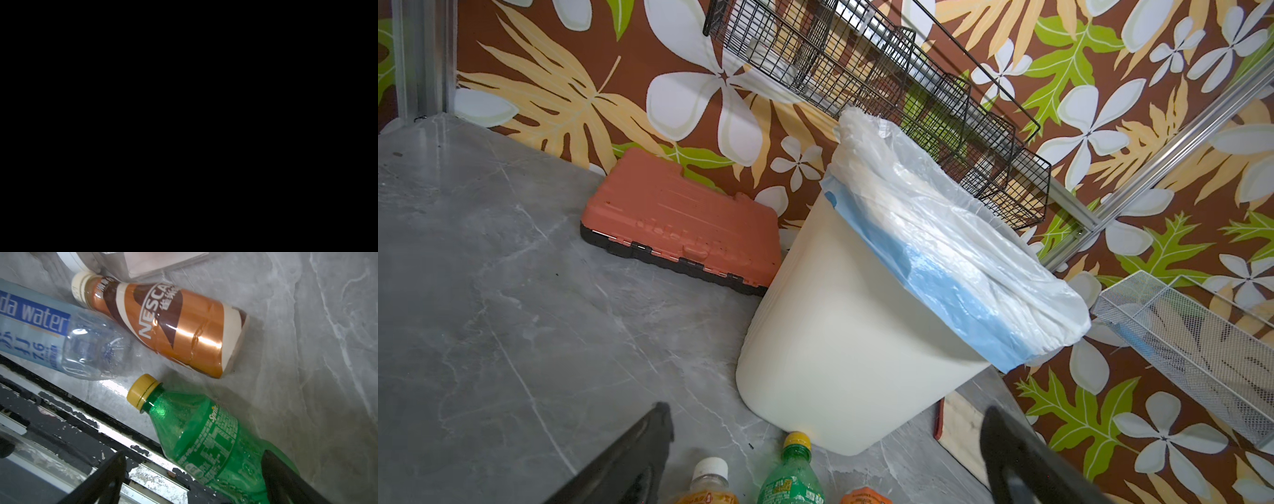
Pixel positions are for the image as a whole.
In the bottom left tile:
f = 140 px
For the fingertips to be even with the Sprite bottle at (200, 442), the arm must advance 10 mm.
